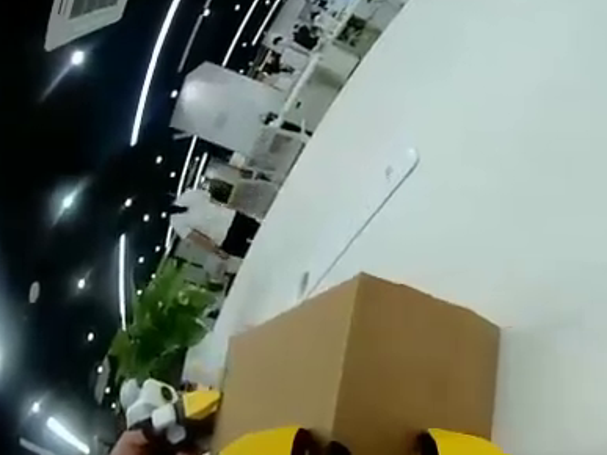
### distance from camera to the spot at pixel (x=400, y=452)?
Its depth is about 9.1 cm.

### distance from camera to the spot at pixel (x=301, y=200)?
Its depth is about 71.8 cm.

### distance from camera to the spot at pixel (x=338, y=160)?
Its depth is about 57.3 cm.

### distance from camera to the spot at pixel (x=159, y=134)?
Its depth is about 519.7 cm.

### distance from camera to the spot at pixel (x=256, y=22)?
Its depth is about 524.3 cm.

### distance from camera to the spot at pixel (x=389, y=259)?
Its depth is about 28.6 cm.

